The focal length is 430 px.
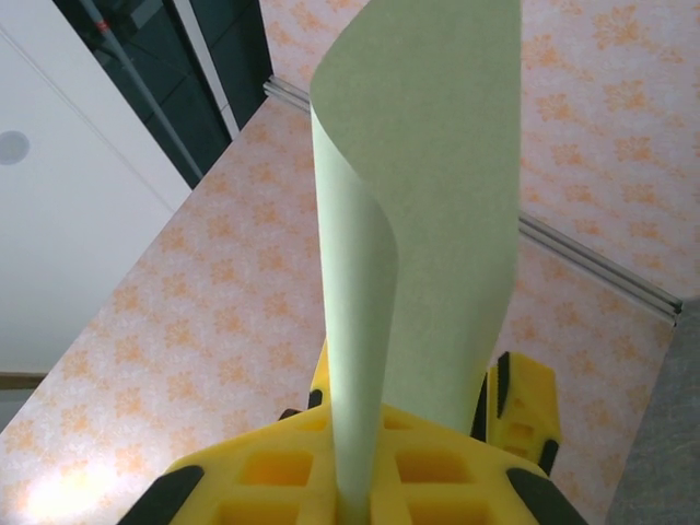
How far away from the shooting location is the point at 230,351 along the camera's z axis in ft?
2.746

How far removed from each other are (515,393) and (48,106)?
183.1cm

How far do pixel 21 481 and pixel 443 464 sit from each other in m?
0.993

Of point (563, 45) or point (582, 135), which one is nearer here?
point (563, 45)

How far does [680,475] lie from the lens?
590 millimetres

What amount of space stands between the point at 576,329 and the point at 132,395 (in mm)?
866

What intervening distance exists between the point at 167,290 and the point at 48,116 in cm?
110.1

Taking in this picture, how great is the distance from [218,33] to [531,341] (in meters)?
2.693

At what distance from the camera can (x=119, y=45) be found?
2.151m

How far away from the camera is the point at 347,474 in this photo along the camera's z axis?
0.065 m

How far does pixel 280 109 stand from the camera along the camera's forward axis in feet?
3.314

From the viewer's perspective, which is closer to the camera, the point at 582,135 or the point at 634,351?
the point at 582,135

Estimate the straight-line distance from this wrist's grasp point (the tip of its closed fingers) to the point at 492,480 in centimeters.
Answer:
3.8

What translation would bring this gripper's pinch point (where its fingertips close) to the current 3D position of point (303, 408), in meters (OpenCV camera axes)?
(-0.097, 0.250, 0.720)

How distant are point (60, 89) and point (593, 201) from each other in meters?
1.708

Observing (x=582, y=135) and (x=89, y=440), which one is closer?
(x=582, y=135)

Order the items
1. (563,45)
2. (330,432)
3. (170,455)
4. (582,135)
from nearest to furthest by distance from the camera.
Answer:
(330,432) < (563,45) < (582,135) < (170,455)

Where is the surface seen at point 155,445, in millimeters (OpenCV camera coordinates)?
(-366, 344, 781)

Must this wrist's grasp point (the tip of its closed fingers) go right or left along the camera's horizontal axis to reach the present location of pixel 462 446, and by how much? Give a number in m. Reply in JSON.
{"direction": "right", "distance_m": 0.017}

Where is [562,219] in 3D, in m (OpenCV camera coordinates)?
(0.402, -0.077, 0.821)

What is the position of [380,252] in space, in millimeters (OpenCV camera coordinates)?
(4, -1, 63)

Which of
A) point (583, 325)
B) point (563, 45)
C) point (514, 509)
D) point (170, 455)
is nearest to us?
point (514, 509)

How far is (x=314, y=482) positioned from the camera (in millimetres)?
61

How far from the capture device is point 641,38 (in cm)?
47.3

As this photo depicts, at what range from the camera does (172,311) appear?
2.814 feet

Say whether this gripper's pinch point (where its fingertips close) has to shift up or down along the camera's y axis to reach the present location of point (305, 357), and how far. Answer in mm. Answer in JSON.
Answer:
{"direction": "down", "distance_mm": 157}

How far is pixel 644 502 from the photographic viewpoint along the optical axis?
2.034 ft
